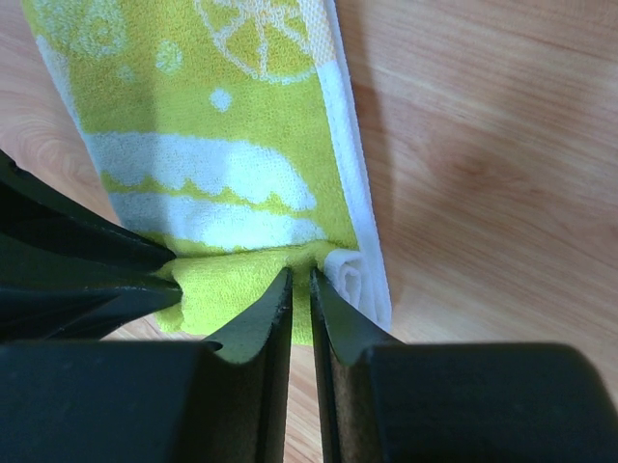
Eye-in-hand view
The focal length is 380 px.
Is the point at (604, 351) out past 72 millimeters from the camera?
Yes.

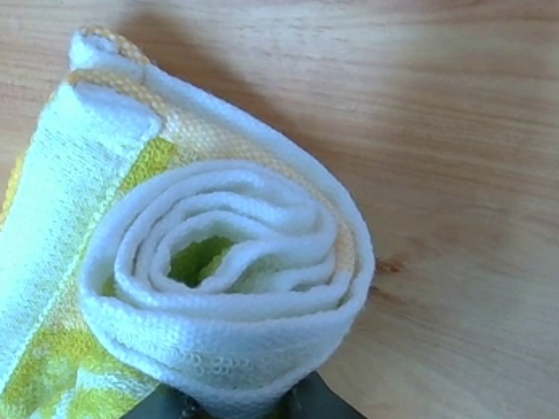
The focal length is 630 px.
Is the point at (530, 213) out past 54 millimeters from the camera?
Yes.

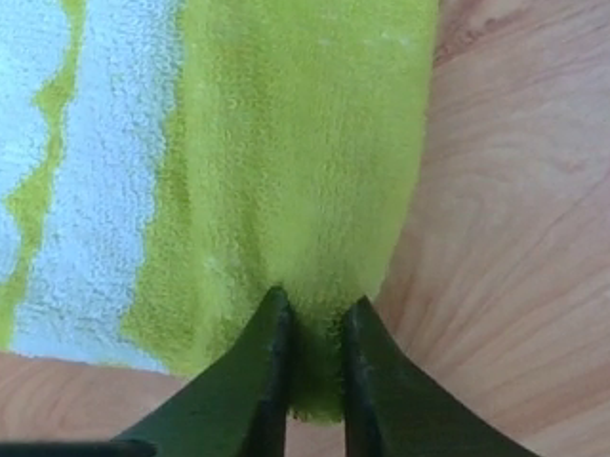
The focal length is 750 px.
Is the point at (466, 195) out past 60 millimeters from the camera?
Yes.

